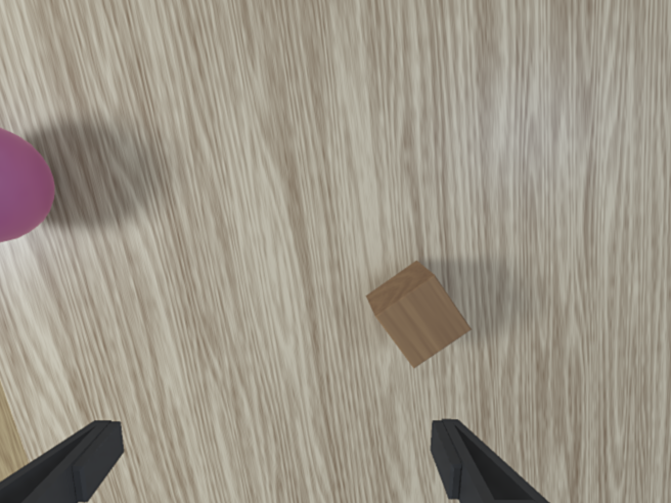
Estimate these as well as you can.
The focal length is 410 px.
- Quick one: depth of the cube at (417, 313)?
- About 9.8 inches.
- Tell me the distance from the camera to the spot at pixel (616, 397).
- About 12.5 inches.
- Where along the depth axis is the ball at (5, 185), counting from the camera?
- About 8.3 inches.
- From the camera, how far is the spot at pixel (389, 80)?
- About 10.4 inches.
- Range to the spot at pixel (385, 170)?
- About 10.8 inches.
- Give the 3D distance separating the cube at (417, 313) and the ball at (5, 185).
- About 9.2 inches.
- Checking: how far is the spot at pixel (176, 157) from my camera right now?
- About 10.4 inches.
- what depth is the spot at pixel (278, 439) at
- About 12.1 inches.
